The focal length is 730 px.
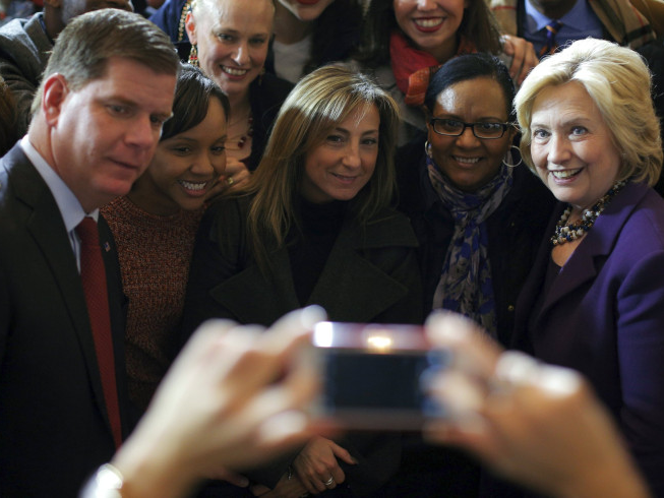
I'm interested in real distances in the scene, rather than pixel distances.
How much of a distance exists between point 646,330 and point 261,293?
1266 millimetres

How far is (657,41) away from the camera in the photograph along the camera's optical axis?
136 inches

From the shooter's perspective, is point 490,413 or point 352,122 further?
point 352,122

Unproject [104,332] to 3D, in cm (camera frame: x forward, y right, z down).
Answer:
(191, -60, 22)

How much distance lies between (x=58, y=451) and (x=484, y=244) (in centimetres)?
177

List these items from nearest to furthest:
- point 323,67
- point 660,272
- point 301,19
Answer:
point 660,272 < point 323,67 < point 301,19

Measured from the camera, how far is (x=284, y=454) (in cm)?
249

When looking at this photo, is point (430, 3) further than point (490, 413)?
Yes

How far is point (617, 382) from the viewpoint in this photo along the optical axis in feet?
7.11

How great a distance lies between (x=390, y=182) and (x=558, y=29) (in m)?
1.50

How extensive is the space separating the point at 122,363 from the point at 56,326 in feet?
1.37

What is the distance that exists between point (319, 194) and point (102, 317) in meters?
1.15

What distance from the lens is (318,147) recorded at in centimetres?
274

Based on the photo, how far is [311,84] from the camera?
2780 mm

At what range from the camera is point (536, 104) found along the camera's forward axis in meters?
2.42

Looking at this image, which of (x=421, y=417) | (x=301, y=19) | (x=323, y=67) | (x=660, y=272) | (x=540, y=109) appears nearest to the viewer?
(x=421, y=417)

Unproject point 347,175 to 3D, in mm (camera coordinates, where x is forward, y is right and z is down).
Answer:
(2732, 57, -277)

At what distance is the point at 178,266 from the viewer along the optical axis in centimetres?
261

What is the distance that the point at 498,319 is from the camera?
2780mm

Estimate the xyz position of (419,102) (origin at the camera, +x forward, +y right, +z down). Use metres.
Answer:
(3.22, 0.39, -0.65)

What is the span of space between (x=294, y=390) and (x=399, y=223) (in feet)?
6.78

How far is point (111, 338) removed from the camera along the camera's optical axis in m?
1.99

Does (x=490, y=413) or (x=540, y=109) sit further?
(x=540, y=109)
